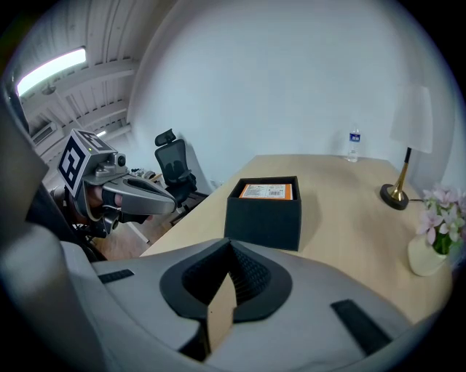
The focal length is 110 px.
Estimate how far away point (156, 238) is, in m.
1.31
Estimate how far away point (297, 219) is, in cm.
22.3
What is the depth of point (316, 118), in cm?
52.4
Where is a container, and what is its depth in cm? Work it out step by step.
Position in the image: (263, 213)
Edge pixels: (226, 206), (301, 214)
Size in pixels = sqrt((301 - 226)**2 + (214 - 206)**2) = 75 px
Physical size ~ 19.5 cm
Distance = focal length * physical size / size in pixels = 110 * 19.5 / 75 = 28.6 cm
